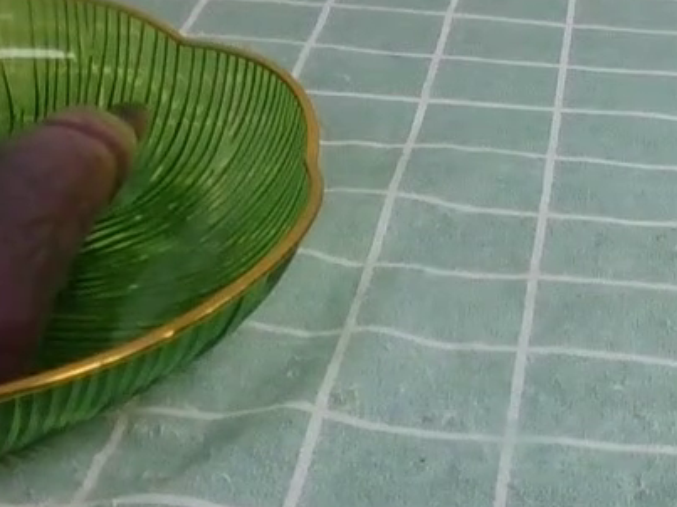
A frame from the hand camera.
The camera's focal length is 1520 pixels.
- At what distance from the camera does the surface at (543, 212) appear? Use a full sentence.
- The depth of the surface at (543, 212) is 48.9 cm.
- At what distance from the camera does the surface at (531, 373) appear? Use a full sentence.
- The depth of the surface at (531, 373) is 40.9 cm.
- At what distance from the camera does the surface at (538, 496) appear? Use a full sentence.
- The depth of the surface at (538, 496) is 36.1 cm.
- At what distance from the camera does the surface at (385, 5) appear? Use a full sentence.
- The depth of the surface at (385, 5) is 64.6 cm.
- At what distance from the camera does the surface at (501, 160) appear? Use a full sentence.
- The depth of the surface at (501, 160) is 52.1 cm.
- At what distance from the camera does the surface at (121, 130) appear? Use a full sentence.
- The depth of the surface at (121, 130) is 48.9 cm.
